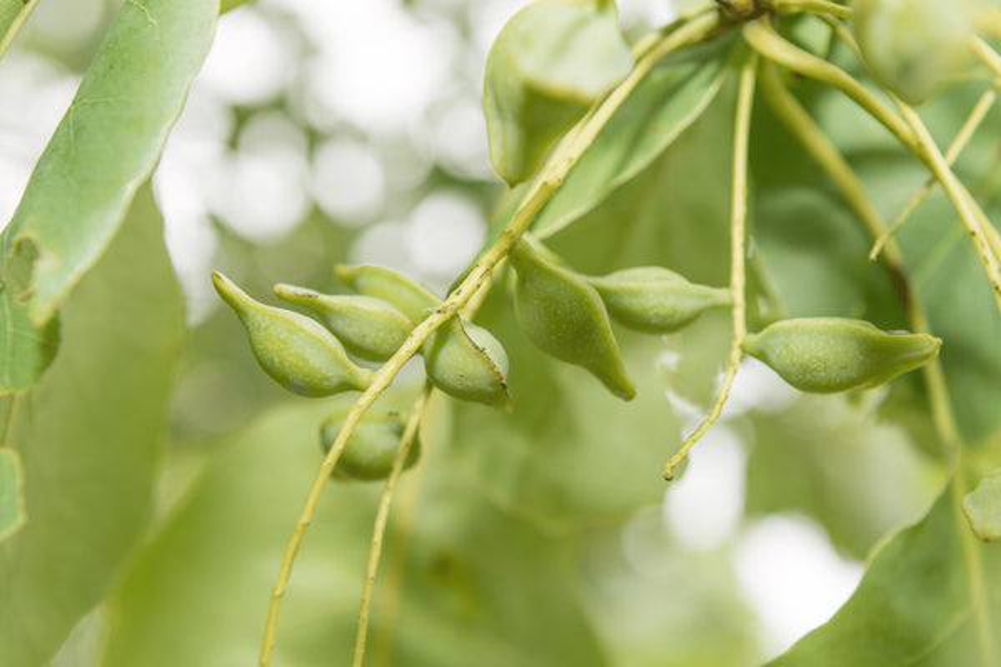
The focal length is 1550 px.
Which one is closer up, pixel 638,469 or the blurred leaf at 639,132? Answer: blurred leaf at 639,132
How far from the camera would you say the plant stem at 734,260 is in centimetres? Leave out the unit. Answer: 24.7
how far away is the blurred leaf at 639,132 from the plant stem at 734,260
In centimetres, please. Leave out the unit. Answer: 4.2
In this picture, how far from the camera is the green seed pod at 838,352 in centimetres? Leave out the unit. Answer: 23.5
